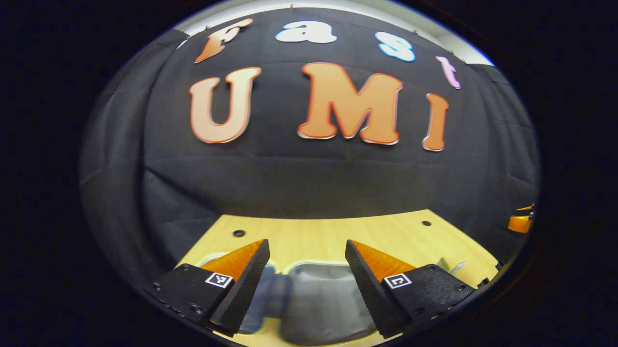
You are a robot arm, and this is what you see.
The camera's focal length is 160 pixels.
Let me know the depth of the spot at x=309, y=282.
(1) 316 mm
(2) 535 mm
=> (1) 316 mm
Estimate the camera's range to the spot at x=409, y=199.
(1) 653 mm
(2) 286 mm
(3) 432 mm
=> (1) 653 mm
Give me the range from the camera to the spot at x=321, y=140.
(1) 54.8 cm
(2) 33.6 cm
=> (1) 54.8 cm
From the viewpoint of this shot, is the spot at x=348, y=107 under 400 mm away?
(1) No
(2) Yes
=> (1) No
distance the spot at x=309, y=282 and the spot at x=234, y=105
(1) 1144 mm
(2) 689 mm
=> (2) 689 mm
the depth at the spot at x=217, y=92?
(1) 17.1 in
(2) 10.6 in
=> (1) 17.1 in
